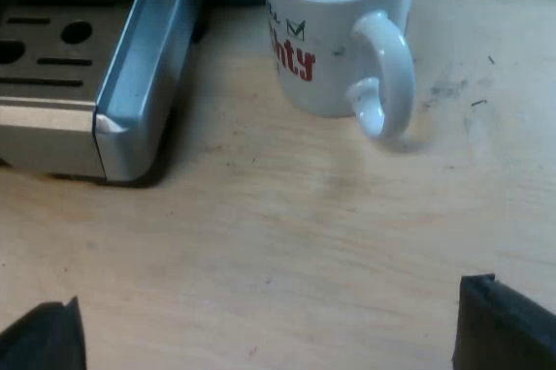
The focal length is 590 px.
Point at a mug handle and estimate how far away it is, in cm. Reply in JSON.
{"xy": [384, 115], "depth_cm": 31.5}
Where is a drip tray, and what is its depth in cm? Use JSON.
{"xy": [48, 88], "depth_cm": 33.7}
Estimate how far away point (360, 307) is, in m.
0.310
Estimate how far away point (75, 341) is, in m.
0.098
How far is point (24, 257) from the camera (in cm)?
34.8
